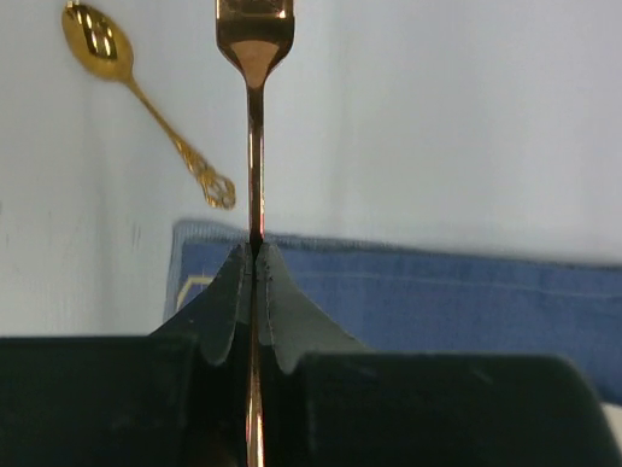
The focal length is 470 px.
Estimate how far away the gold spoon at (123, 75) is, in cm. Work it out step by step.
Actual size ≈ 17.2 cm
Endpoints: (66, 3), (230, 209)
Size in pixels = √((230 − 66)² + (209 − 3)²) = 263 px
Depth = focal length × actual size ÷ size in pixels = 470 × 17.2 ÷ 263 = 30.7 cm
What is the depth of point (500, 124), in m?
0.344
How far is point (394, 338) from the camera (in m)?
0.331
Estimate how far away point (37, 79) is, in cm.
30.8
